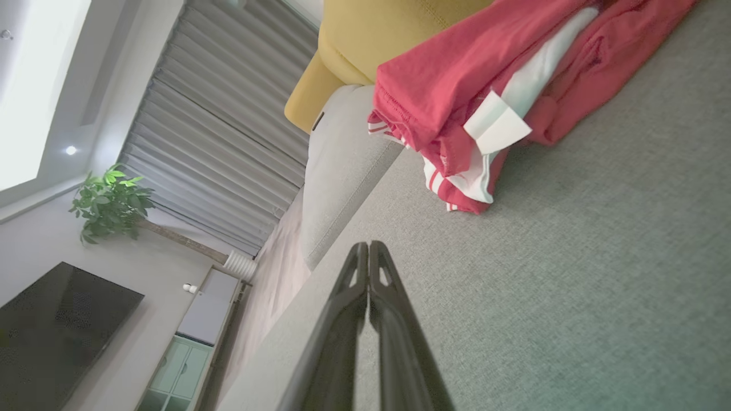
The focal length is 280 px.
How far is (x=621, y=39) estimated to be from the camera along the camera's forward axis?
15.0 centimetres

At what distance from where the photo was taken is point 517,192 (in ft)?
0.613

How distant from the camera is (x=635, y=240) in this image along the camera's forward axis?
0.402ft

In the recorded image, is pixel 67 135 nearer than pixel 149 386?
No

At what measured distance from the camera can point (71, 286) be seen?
2.207 m

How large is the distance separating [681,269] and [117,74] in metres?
4.472

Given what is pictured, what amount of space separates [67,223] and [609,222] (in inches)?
161.26

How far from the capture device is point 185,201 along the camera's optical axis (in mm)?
3816

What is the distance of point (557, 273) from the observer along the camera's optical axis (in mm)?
143

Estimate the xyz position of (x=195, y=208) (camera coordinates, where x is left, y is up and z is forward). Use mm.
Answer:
(2372, 281, 3881)

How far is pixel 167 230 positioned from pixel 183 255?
0.355 metres

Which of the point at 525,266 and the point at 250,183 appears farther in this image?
the point at 250,183

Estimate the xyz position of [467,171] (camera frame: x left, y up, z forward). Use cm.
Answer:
(-6.9, 3.9, 19.1)

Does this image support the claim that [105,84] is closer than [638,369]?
No

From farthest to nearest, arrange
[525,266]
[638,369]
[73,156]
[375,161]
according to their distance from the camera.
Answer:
1. [73,156]
2. [375,161]
3. [525,266]
4. [638,369]

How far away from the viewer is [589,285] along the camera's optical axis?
129 millimetres

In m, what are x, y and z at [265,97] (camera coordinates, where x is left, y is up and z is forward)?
(1.231, 1.601, 3.410)

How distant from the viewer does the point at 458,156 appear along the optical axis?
18.4cm

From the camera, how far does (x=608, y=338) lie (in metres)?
0.115

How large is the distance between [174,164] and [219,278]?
5.735 ft

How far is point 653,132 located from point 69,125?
4306mm

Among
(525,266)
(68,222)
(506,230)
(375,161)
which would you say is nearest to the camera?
(525,266)

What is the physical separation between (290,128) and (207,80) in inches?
41.73
